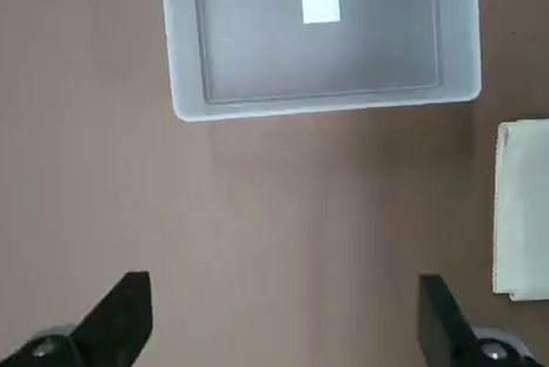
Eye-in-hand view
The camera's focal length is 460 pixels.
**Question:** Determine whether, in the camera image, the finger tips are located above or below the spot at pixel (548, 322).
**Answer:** above

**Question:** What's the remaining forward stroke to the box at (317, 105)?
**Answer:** approx. 34.2 cm

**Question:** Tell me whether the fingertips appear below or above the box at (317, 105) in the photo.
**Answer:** below

